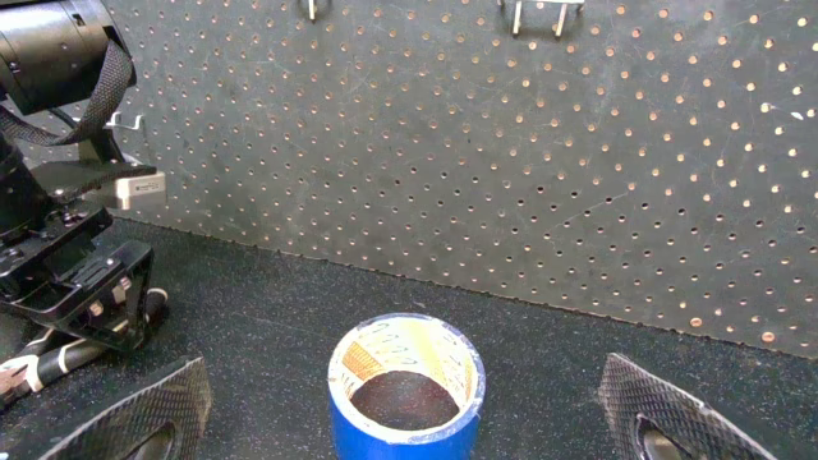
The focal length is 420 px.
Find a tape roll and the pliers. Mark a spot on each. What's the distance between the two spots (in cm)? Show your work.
Tape roll: at (407, 343), depth ≈ 28.5 cm
Pliers: at (55, 353), depth ≈ 27.6 cm
Difference in the image plane ≈ 23.3 cm
Depth difference = 28.5 - 27.6 = 0.9 cm
Total distance = √(difference in the image plane² + depth difference²) = √(23.3² + 0.9²) = 23.3 cm
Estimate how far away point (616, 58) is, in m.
0.279
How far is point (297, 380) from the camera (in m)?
0.286
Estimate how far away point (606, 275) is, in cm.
34.0
